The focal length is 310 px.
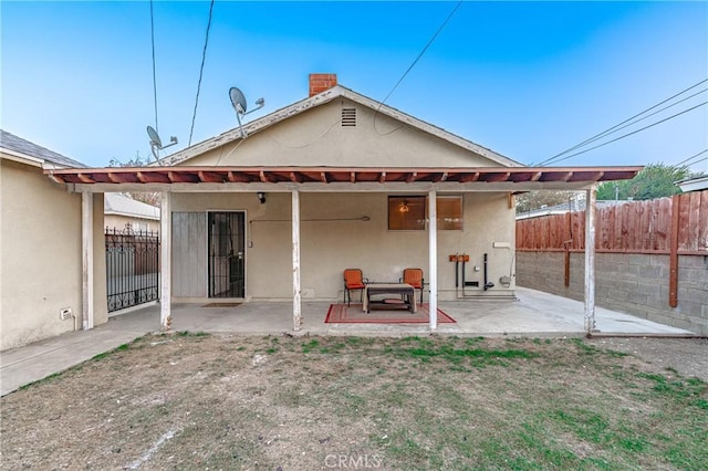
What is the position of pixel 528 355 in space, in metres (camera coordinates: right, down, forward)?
(2.48, 1.71, 4.38)

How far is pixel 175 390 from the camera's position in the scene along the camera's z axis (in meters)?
3.36

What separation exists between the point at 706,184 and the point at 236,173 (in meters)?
8.29

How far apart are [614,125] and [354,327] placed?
1895 centimetres

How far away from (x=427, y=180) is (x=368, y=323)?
2.81 meters

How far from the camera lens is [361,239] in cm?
786

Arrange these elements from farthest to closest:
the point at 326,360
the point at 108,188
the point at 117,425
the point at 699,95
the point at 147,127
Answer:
the point at 699,95
the point at 147,127
the point at 108,188
the point at 326,360
the point at 117,425

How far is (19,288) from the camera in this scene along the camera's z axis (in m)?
4.48

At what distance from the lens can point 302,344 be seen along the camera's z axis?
4832 millimetres

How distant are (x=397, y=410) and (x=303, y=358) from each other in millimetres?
1727

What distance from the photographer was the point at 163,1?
7.61 m

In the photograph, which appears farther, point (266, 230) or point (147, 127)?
point (266, 230)

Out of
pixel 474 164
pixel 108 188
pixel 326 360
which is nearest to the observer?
pixel 326 360

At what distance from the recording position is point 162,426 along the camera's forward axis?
2697 mm

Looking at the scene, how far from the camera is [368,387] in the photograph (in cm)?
344

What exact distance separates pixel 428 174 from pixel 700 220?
4.41 meters

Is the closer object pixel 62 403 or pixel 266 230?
pixel 62 403

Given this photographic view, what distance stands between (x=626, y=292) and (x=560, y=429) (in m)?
5.37

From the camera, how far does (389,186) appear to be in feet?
17.4

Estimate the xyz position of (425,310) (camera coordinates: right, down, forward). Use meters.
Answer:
(1.60, 1.67, 6.90)

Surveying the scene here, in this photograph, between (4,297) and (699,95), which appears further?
(699,95)

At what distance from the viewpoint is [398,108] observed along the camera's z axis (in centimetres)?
736

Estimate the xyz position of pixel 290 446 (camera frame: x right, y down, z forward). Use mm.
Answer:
(-501, 1659, 2424)
